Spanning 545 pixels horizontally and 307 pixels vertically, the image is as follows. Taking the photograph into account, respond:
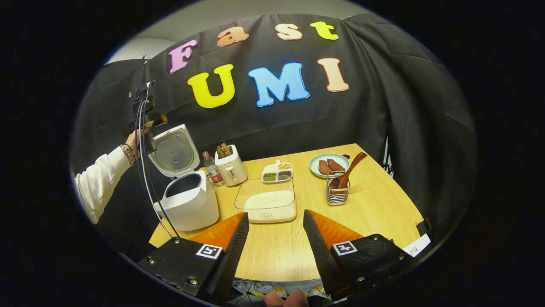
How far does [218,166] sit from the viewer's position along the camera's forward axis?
0.61 m

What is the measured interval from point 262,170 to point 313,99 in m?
0.59

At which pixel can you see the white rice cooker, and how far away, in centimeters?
[187, 202], 35.2 centimeters

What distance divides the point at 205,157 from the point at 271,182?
13.66 inches

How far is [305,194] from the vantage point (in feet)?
1.72

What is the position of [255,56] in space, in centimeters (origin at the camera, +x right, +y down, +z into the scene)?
(-11.1, -71.9, 63.7)

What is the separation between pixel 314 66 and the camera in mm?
671

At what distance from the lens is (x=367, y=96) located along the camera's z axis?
69.3 centimetres

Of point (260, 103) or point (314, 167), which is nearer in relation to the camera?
point (314, 167)

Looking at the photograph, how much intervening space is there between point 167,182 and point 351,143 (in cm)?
150.3

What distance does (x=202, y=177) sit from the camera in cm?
51.7

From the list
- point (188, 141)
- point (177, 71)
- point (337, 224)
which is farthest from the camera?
point (177, 71)

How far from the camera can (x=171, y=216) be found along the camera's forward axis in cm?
33.7

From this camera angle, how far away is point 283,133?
0.89 meters

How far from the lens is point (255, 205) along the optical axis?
0.48 metres

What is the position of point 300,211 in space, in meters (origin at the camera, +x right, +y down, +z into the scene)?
(0.098, 0.226, 0.448)

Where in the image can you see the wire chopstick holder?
(338,194)

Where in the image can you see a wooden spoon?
(348, 169)

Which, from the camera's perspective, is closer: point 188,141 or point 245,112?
point 188,141

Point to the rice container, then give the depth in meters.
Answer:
(268, 204), 0.488 meters

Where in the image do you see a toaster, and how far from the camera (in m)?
(231,169), 0.627 m

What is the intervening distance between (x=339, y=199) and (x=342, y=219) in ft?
0.28

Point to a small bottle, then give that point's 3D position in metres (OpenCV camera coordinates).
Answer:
(211, 169), at (-0.306, 0.075, 0.632)
